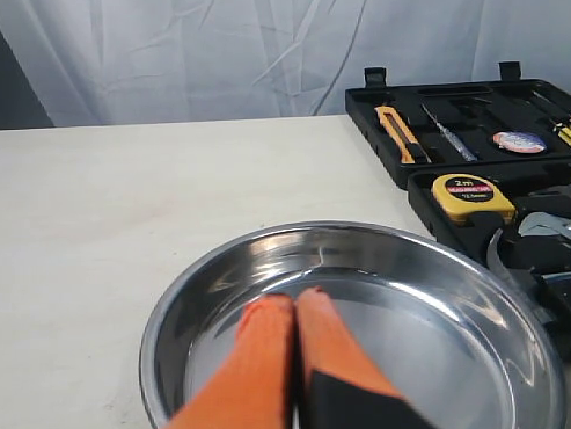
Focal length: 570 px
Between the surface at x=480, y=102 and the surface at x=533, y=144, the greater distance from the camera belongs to the surface at x=480, y=102.
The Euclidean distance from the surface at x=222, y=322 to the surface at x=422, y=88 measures 47.2 cm.
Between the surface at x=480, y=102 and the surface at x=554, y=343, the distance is 42.6 cm.
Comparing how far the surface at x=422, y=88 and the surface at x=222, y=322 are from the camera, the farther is the surface at x=422, y=88.
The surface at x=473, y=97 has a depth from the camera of 72.8 cm.
